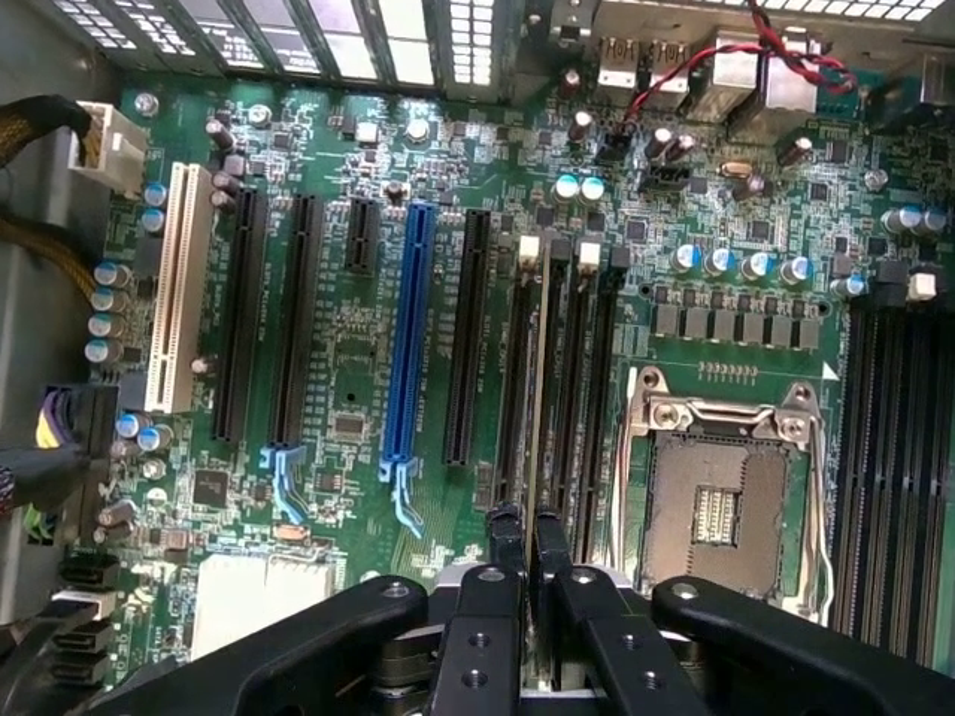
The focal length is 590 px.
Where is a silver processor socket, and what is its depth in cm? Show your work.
Position in the image: (724, 500)
Opposite edges: (648, 498), (823, 490)
Span in the image = √((823 - 648)² + (498 - 490)²) = 175 px
Real span ≈ 6.2 cm
Distance = focal length × real span / span in the image = 590 × 6.2 / 175 = 20.9 cm
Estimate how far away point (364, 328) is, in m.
0.214
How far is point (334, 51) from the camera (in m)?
0.194
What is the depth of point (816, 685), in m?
0.081
